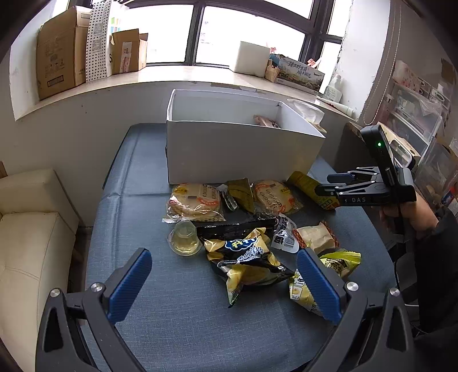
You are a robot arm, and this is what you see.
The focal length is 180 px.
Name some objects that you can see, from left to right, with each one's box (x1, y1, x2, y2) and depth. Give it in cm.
1. packaged round bread: [163, 183, 225, 223]; 24.7 cm
2. white cardboard box: [166, 90, 325, 184]; 24.7 cm
3. black yellow snack bag: [204, 227, 294, 307]; 18.2 cm
4. olive green snack packet: [226, 178, 254, 214]; 27.8 cm
5. packaged round bread: [253, 180, 302, 215]; 29.7 cm
6. brown snack packet: [253, 115, 280, 128]; 42.9 cm
7. black white packet: [271, 214, 299, 253]; 24.1 cm
8. olive green snack packet: [289, 250, 361, 316]; 17.1 cm
9. brown snack packet: [296, 222, 340, 254]; 25.1 cm
10. clear plastic bottle: [323, 74, 342, 103]; 65.5 cm

